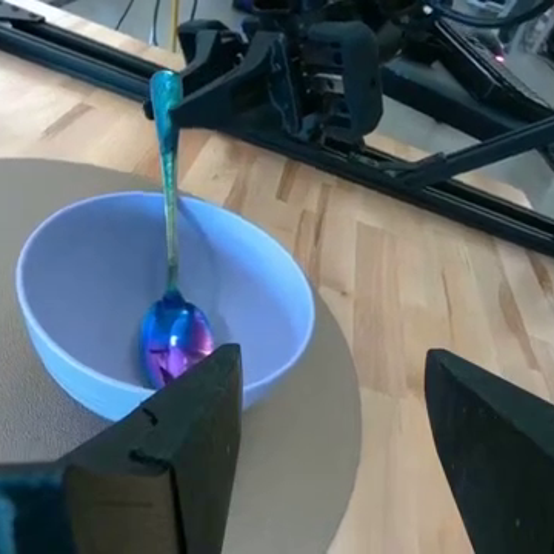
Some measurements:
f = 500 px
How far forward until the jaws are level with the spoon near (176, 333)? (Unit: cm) About 15.1cm
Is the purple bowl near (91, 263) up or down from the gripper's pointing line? Down
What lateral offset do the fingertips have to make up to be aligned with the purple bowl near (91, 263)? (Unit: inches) 5.2in left
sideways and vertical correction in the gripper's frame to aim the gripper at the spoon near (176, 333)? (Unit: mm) 76mm left; 65mm down
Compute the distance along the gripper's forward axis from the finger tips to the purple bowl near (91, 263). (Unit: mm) About 184mm
